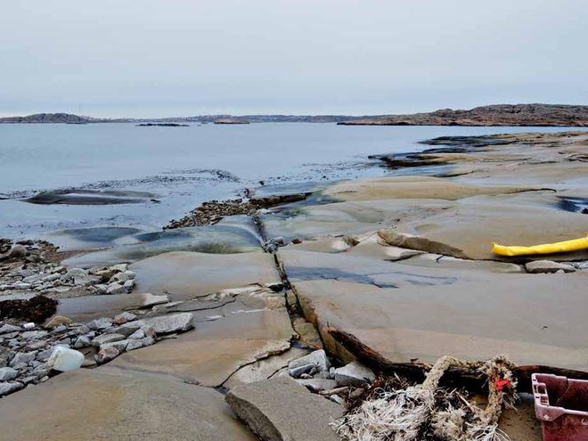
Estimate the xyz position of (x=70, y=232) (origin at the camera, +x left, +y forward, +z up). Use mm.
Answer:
(5551, 11948, -299)

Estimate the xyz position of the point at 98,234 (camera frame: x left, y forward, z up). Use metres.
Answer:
(4.72, 11.57, -0.35)

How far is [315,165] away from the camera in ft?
96.2

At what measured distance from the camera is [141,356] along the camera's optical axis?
4.44 m

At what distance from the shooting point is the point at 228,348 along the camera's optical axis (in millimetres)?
4469

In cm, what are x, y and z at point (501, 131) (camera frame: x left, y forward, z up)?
(-3030, 6778, 1297)

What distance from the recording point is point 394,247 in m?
7.69

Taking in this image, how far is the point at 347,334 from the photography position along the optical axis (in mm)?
3852

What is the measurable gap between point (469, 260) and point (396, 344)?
11.6 feet

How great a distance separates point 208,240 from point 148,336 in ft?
16.9

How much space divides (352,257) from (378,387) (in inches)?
166

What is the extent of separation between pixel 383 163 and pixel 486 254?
22.2m

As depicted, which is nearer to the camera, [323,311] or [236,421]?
[236,421]

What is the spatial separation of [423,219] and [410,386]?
6.76 m

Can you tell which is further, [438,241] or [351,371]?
[438,241]

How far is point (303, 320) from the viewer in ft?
16.8

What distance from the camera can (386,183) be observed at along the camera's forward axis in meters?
15.6

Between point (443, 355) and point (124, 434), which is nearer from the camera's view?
point (124, 434)

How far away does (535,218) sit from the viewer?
27.0 feet

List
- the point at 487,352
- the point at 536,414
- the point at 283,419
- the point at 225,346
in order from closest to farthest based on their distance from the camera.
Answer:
the point at 536,414 < the point at 283,419 < the point at 487,352 < the point at 225,346

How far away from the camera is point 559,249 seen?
6670 millimetres

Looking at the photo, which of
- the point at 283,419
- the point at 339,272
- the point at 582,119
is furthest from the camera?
the point at 582,119

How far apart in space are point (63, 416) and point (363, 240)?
5989mm
